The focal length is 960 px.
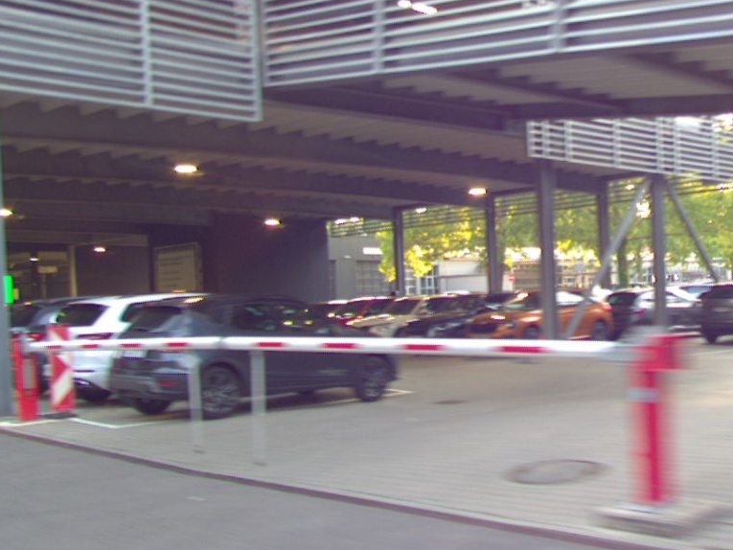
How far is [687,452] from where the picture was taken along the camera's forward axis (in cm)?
726

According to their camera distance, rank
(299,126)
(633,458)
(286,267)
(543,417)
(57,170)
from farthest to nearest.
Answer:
(286,267), (57,170), (299,126), (543,417), (633,458)

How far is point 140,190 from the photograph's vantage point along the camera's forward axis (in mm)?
32461

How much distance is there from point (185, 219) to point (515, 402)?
1108 inches

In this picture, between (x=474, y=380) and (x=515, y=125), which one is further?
(x=515, y=125)

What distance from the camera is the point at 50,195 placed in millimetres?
30779

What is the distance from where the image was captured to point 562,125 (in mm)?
21423

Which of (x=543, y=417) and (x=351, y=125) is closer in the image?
(x=543, y=417)

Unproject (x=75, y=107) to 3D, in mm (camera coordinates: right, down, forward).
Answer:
(-5584, -3159, 20178)

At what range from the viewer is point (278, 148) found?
914 inches

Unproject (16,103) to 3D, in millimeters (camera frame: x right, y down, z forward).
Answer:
(-6178, -2986, 18769)

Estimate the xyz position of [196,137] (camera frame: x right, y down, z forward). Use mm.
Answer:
(-3595, -2907, 21937)

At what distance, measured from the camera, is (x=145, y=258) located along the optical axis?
2066 inches

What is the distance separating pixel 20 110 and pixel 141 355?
366 inches

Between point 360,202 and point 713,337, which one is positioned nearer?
point 713,337

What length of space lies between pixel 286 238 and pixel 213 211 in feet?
26.5

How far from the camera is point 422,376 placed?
17866mm

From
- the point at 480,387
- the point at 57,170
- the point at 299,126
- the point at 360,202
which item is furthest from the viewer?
the point at 360,202

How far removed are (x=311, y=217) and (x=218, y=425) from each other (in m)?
24.9

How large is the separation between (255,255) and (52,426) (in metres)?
28.2

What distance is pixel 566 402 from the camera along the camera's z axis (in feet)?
39.5

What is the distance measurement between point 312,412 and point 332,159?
12.0 meters

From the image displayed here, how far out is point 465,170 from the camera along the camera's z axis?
88.6 feet
